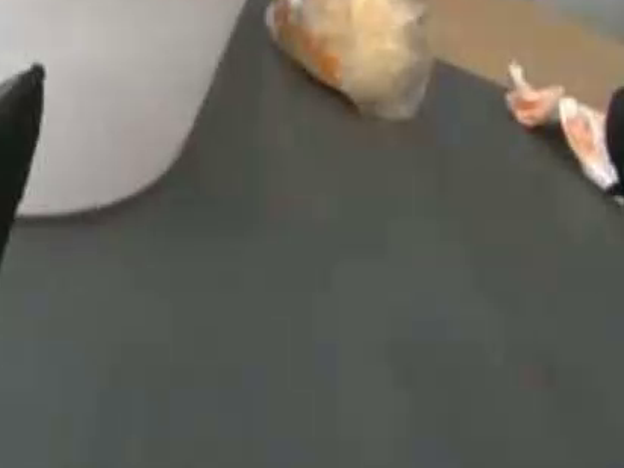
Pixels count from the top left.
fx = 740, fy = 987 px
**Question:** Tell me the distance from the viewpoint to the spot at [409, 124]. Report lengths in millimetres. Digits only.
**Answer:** 442

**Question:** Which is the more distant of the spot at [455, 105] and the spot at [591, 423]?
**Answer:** spot at [455, 105]

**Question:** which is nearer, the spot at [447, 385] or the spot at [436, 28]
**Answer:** spot at [447, 385]

